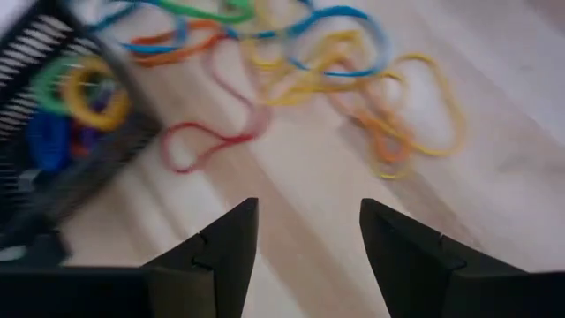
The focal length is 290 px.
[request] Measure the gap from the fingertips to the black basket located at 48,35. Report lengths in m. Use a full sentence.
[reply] The black basket located at 48,35 sits 0.218 m from the gripper's fingertips.
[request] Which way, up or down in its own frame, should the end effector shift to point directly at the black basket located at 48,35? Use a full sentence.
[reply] For pointing at the black basket located at 48,35, the required vertical shift in the gripper frame is up.
